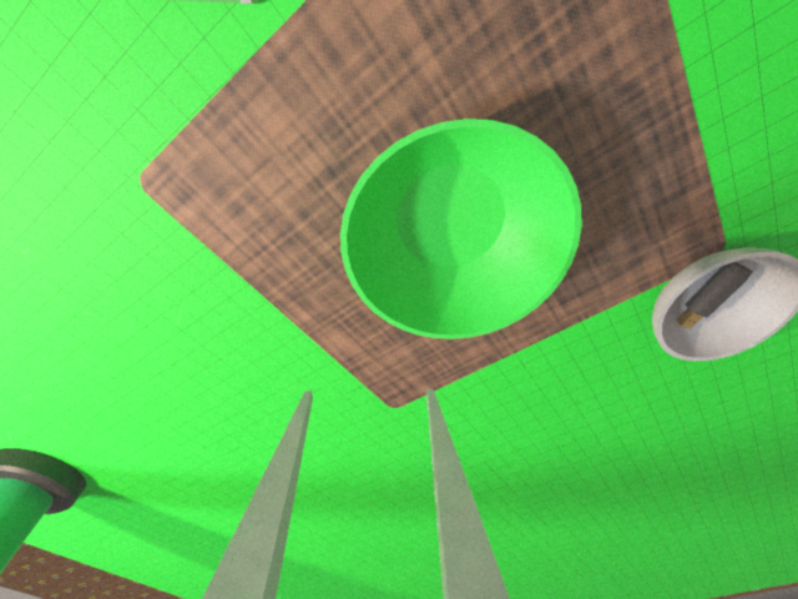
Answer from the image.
The gap between the jaw tips and the bowl near (737, 315) is about 26.4 cm.
The plug sits 22.8 cm from the gripper's fingertips.
Measured against the claw, the bowl near (460, 228) lies right.
Moving straight along its axis, the tool tip reaches the level of the bowl near (460, 228) after 11.0 cm.
